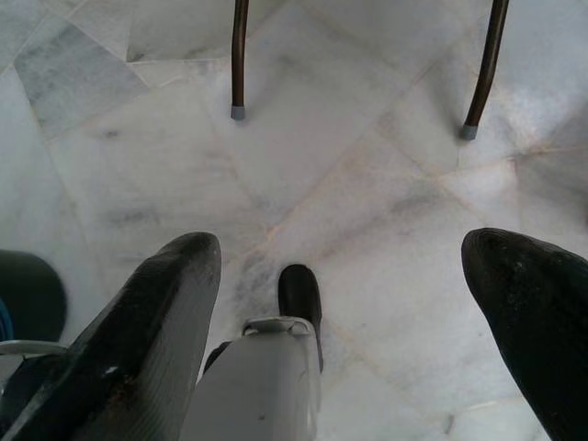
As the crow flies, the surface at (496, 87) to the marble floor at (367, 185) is twenty-eight centimetres.
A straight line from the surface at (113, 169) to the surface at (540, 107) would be seventy-eight centimetres long.
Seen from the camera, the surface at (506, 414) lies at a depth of sixty centimetres.
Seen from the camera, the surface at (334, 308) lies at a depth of sixty-three centimetres.
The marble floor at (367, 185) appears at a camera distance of sixty-four centimetres.
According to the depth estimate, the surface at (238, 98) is sixty-four centimetres from the camera.
